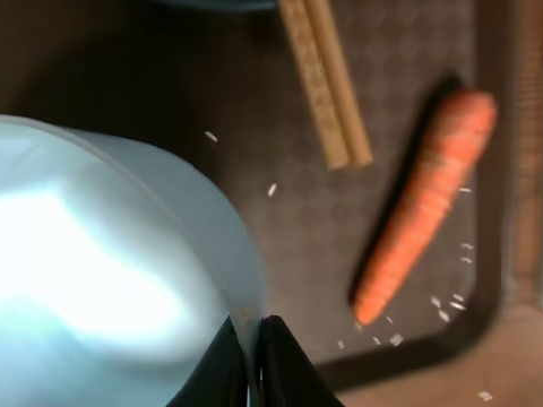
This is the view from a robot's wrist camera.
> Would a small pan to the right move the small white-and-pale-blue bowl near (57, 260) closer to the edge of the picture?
yes
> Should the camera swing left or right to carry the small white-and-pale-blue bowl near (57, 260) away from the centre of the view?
right
